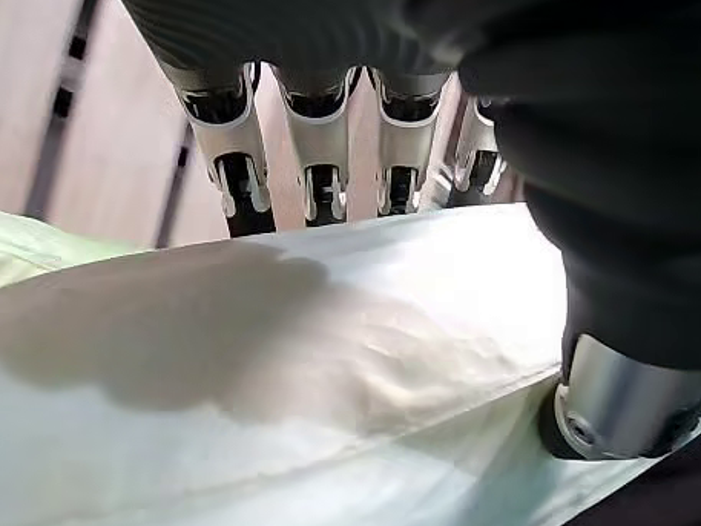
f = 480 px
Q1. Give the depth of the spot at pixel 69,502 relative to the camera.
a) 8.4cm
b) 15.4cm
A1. a)

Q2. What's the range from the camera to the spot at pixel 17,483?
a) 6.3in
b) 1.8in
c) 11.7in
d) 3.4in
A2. d)

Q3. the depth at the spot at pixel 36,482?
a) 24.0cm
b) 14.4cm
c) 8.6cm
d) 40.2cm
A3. c)

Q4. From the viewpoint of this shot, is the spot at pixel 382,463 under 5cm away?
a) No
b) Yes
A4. a)

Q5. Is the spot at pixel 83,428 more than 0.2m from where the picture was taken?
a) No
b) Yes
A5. a)

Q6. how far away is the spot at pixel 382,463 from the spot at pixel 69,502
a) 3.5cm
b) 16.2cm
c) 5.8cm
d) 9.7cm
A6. c)

